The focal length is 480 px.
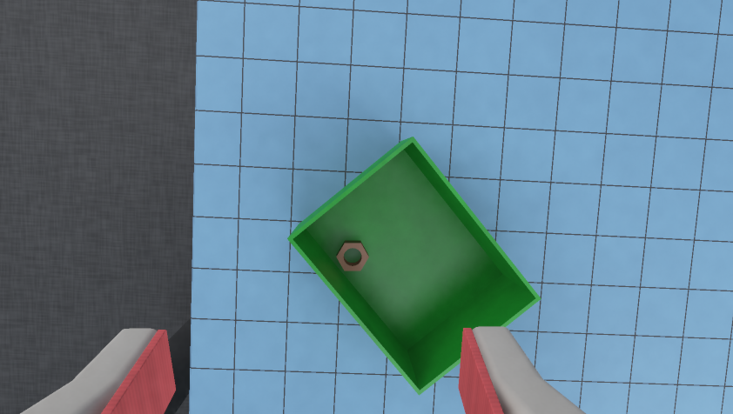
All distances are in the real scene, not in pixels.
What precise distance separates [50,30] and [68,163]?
0.277 metres

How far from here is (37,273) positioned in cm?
104.1

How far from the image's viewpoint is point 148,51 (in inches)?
39.61

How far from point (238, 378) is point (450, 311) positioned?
21.2cm

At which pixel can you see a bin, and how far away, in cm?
[413, 263], 45.2 cm

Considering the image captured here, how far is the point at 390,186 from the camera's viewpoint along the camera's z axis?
0.445 meters

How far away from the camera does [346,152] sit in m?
0.443

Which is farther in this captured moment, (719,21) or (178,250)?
(178,250)

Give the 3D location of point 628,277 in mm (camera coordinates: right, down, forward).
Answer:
(253, 68, 465)

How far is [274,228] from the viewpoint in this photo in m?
0.447

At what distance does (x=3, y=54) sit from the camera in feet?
3.267

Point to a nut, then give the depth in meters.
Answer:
[353, 265], 0.437 meters

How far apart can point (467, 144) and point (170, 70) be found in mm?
793

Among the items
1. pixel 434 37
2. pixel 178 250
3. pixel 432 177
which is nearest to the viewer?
pixel 432 177

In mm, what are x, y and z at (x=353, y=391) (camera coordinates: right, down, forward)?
(-12, 179, 465)

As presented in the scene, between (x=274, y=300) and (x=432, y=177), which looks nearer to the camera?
(x=432, y=177)

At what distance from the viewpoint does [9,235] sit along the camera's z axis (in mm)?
1031

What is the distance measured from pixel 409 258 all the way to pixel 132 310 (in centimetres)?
83.9

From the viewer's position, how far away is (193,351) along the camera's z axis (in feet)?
1.494
